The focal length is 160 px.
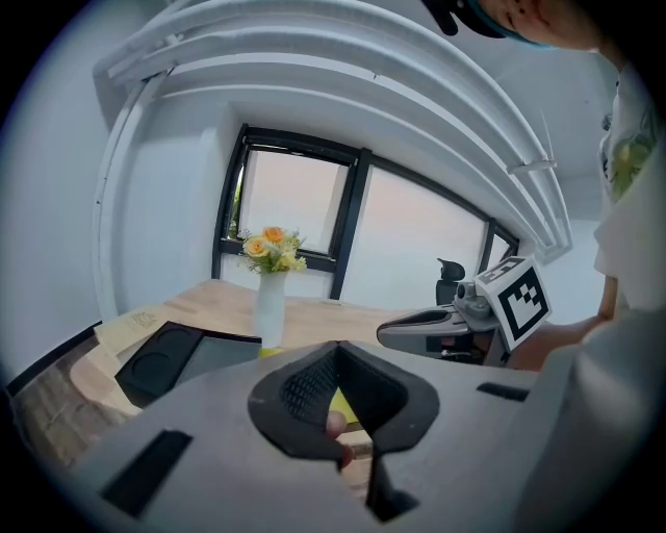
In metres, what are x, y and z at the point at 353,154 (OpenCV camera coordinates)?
(0.142, -0.828, 1.023)

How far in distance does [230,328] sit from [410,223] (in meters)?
1.399

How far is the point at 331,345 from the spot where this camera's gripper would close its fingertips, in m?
0.015

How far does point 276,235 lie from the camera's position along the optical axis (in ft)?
0.959

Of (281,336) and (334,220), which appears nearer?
(281,336)

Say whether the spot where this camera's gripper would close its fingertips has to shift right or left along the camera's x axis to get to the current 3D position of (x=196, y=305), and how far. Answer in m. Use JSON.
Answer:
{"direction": "left", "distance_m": 0.547}

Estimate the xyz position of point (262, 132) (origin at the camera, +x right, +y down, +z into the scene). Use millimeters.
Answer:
(-525, -980, 892)

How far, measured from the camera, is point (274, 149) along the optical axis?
940 mm

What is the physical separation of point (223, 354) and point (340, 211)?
1095 millimetres

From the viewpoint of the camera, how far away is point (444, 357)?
0.447 ft

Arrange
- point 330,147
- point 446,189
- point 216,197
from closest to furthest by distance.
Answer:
point 216,197 → point 330,147 → point 446,189

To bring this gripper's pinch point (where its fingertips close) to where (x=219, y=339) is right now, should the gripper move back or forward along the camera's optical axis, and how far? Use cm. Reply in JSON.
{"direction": "forward", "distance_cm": 20.0}

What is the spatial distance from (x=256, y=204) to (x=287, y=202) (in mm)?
254

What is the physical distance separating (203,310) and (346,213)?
3.291 feet

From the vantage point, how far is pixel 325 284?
3.943ft

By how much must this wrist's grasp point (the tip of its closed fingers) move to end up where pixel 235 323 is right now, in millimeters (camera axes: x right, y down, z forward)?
(-352, 148, 369)

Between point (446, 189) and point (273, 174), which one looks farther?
point (446, 189)

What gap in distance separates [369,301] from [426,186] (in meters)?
1.129

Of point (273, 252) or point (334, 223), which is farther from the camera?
point (334, 223)

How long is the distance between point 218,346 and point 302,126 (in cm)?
128.6

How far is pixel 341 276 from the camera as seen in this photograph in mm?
1153

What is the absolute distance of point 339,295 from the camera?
1.177 metres

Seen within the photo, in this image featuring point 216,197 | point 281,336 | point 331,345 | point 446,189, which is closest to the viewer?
point 331,345

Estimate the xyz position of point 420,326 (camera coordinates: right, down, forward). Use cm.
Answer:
(9.8, 6.9, 15.8)

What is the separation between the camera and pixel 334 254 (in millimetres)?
1173

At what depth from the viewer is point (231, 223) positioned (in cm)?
106.3

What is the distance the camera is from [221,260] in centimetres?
105.4
